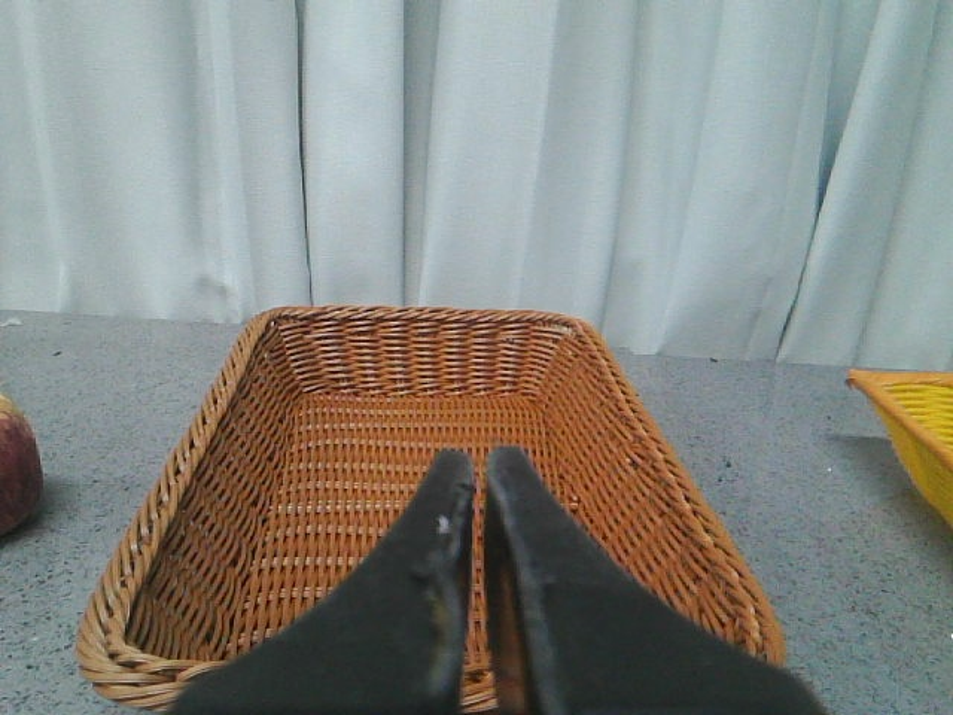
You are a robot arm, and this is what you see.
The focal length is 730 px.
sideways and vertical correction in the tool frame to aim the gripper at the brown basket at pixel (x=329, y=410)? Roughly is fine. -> Move the gripper 9 cm left and 15 cm down.
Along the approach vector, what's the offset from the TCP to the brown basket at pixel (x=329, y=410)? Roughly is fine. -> Still 35 cm.
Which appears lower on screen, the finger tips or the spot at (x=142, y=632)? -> In the image, the spot at (x=142, y=632) appears lower than the finger tips.
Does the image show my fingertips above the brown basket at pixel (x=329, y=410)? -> No.
